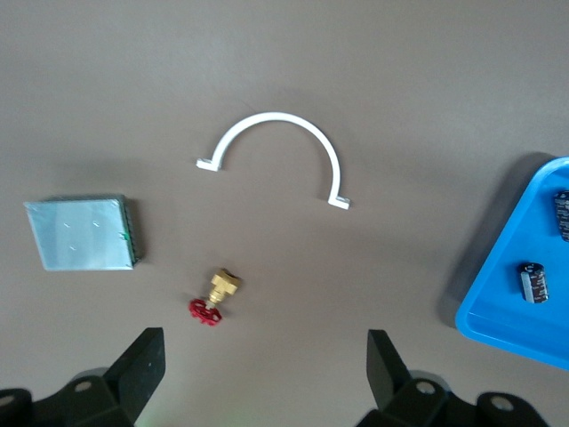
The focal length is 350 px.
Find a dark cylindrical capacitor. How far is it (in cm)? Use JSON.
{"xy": [532, 273], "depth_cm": 44.0}
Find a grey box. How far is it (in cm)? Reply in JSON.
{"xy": [84, 233], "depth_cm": 45.5}
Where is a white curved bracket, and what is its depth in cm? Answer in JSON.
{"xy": [204, 164], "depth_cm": 43.0}
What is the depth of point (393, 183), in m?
0.446
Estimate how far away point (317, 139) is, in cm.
43.5
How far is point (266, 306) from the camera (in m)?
0.515
